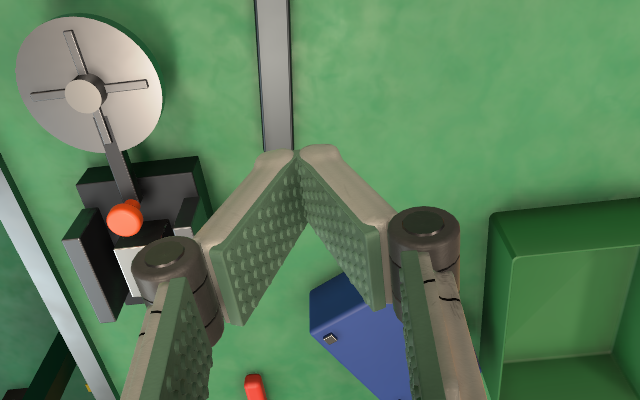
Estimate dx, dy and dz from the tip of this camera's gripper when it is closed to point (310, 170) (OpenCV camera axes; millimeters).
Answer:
(3, -7, -13)

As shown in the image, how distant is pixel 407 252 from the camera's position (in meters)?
0.110

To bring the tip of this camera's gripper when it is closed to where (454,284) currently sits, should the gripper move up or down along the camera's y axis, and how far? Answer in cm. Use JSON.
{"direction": "down", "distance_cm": 1.9}

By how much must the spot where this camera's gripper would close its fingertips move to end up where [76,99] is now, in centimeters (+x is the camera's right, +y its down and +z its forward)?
(-21.5, -8.9, 31.8)

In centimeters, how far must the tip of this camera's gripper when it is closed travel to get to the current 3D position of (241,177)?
46.8

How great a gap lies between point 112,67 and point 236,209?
405 millimetres

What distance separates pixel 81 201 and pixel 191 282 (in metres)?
0.574

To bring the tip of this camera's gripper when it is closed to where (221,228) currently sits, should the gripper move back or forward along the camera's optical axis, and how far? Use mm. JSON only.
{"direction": "back", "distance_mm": 33}

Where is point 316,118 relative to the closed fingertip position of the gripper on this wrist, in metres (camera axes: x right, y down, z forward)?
(0.001, -0.088, 0.421)

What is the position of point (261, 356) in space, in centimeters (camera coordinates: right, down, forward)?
(-8.7, 23.2, 78.0)

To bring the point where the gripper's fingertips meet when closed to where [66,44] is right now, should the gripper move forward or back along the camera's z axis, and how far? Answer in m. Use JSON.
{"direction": "forward", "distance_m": 0.309}

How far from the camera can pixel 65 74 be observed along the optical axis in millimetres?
482

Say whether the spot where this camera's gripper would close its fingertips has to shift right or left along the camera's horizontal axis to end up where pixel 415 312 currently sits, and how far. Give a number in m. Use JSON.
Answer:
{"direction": "right", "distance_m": 0.023}

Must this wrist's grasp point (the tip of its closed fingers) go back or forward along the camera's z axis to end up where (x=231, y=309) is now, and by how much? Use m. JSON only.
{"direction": "back", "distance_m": 0.030}

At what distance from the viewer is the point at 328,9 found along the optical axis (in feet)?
1.699

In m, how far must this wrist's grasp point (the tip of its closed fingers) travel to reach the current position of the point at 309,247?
0.520

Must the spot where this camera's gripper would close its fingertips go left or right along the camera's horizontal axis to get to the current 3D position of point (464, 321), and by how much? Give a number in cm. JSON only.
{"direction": "right", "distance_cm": 3.3}

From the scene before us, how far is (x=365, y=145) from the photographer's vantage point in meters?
0.598

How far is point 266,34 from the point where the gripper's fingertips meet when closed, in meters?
0.397

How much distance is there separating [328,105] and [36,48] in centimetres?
28.3
